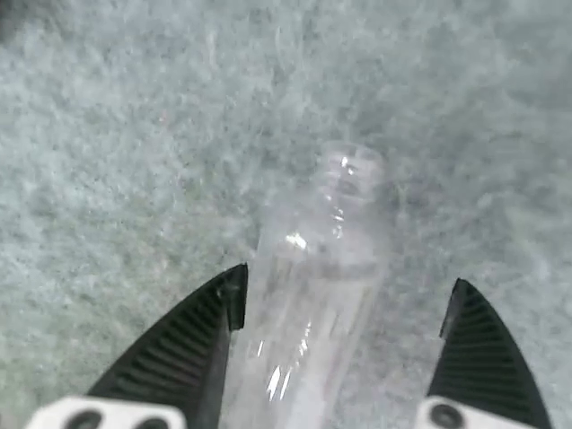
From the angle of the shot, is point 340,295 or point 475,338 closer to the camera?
point 475,338

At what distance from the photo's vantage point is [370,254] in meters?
0.158

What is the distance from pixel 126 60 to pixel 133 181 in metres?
0.042

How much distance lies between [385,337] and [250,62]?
12.2 cm

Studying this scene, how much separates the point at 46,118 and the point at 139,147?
34 millimetres

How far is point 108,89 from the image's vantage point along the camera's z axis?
5.58 inches

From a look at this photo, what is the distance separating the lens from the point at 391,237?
6.11 inches

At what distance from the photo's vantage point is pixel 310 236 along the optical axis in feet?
0.517

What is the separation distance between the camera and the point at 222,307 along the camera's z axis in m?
0.112

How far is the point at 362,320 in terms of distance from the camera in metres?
0.170

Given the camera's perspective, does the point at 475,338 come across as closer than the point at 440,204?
Yes

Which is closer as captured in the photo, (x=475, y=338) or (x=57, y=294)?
(x=475, y=338)

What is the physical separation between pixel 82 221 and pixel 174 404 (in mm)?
105

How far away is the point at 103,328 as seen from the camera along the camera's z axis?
0.587 feet

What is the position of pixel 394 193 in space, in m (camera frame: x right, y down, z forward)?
(0.040, -0.008, 0.149)

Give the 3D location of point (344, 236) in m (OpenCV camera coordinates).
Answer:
(0.023, 0.009, 0.156)

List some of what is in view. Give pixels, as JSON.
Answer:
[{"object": "uncapped clear bottle", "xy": [309, 304]}]

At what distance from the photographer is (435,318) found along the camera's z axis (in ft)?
0.549
